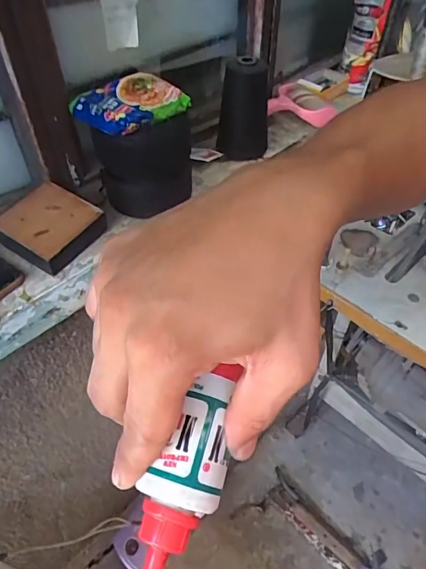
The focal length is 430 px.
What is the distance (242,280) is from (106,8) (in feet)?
1.78

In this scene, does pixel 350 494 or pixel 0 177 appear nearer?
pixel 0 177

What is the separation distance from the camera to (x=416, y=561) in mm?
1217

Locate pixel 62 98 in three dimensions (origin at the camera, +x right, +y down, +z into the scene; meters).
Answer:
(-0.198, -0.245, 0.570)

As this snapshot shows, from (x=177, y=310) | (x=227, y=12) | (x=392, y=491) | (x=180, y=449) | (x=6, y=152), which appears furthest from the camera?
(x=392, y=491)

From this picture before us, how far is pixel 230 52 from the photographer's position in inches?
29.91

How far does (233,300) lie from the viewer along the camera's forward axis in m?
0.16

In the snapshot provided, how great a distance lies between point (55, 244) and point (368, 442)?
1102mm

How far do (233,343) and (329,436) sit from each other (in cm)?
141.9

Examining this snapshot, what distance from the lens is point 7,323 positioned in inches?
19.79

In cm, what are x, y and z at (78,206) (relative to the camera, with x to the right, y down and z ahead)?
(-17.6, -10.2, 56.6)

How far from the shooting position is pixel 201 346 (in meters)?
0.15

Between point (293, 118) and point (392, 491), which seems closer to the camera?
point (293, 118)

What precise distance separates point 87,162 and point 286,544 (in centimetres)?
115.9

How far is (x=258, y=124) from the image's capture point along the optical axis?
770 millimetres

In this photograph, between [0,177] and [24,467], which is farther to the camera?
[24,467]

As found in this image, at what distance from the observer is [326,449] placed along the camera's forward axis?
1417 mm

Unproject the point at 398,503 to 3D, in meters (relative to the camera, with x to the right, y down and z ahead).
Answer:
(0.561, 0.663, 1.311)

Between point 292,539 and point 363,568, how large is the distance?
0.647ft

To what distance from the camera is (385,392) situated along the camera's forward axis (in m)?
0.95

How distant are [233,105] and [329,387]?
31.53 inches

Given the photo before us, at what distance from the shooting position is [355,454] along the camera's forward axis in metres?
1.42

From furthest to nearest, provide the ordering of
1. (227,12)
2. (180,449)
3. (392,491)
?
(392,491) > (227,12) > (180,449)
